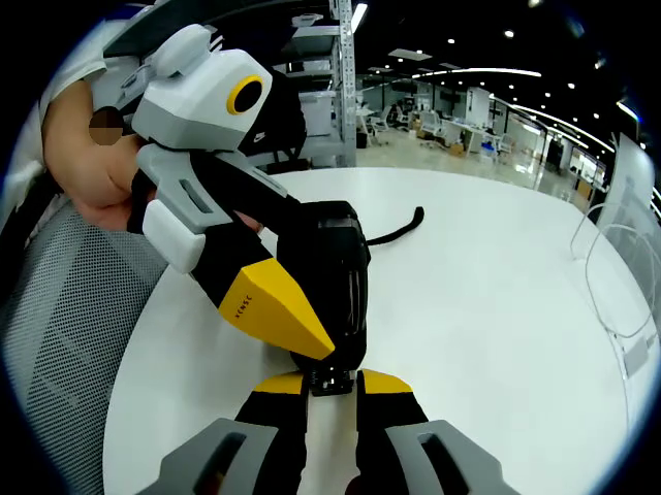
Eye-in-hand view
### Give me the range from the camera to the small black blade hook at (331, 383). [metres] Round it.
The camera is 0.11 metres from the small black blade hook at (331, 383).

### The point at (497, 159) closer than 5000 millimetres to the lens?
Yes.

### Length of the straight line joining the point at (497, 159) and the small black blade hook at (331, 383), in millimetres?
Roughly 4784 millimetres in a straight line.

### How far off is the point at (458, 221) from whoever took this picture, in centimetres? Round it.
That's 27 centimetres.

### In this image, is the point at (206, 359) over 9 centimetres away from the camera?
Yes.

